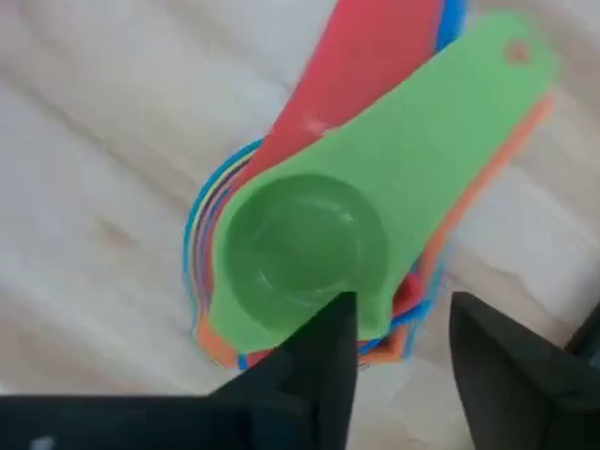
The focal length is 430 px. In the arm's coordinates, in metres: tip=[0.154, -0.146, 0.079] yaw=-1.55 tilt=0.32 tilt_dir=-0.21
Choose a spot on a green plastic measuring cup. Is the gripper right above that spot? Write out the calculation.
Green plastic measuring cup: pixel (327, 224)
Going straight down, the gripper lands at: (398, 303)
Offset right in the picture: about -0.020 m
Offset up in the picture: about 0.022 m
Picture right, in the arm's axes = (cos(yaw), sin(yaw)) = (cos(-1.55), sin(-1.55)) = (0.021, -1.000)
Picture up, in the arm's axes = (-sin(yaw), cos(yaw)) = (1.000, 0.021)
Move = offset right * picture right + offset up * picture up = -0.020 * (0.021, -1.000) + 0.022 * (1.000, 0.021) = (0.022, 0.020) m
Target = tip + move = (0.154, -0.146) + (0.022, 0.020) = (0.176, -0.126) m
Length of the move = sqrt(0.022^2 + 0.020^2) = 0.030 m
Lined up (within 0.02 m)? 0.030 >= 0.02, so no
